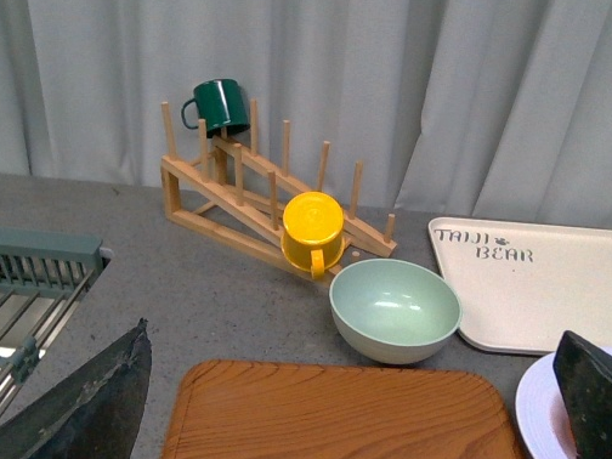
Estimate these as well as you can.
- the spot at (149, 353) vs the spot at (492, 312) farther: the spot at (492, 312)
- the spot at (369, 11) camera range: 63.1 centimetres
- depth margin the spot at (180, 222) over the spot at (530, 392): 27.3 centimetres
- the spot at (190, 64) z distance from camera: 69.5 centimetres
- the spot at (135, 415) depth: 8.9 centimetres
